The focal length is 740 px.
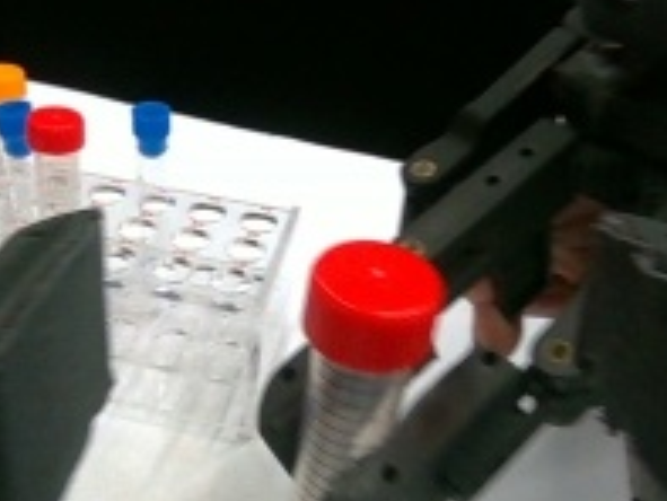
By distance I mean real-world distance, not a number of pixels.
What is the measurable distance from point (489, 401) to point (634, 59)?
3.41 inches

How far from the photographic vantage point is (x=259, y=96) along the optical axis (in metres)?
1.07

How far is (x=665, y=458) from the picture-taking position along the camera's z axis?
0.08 m

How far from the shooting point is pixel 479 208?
160 mm

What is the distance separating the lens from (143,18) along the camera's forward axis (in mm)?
1070

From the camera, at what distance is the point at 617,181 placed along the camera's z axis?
6.67 inches

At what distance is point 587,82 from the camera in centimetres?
16.7

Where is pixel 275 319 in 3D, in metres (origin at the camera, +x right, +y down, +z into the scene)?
(-0.030, 0.036, 0.381)

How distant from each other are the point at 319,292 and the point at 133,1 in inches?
41.87

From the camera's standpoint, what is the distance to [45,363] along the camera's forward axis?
74 millimetres

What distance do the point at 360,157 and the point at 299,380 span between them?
43.0 centimetres

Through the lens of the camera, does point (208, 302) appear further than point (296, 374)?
Yes

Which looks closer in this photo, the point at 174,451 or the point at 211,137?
the point at 174,451

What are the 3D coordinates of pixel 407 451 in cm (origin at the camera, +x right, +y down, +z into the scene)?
(1.2, 3.4, 12.6)

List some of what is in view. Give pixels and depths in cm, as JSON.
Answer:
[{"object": "tube", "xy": [347, 404], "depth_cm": 12.2}]

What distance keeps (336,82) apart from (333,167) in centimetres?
50.7

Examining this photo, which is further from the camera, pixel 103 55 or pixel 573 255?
pixel 103 55

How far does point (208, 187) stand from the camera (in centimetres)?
48.5
